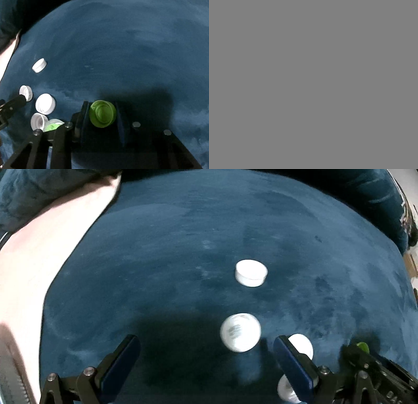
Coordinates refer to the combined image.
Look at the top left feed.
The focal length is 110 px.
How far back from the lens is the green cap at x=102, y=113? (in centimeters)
Approximately 11.0 cm.

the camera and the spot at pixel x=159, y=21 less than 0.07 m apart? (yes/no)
No.

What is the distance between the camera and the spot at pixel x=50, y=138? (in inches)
Approximately 2.7 in.

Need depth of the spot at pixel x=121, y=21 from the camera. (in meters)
Approximately 0.157 m.

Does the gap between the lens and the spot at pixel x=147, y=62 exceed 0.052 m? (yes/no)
Yes.

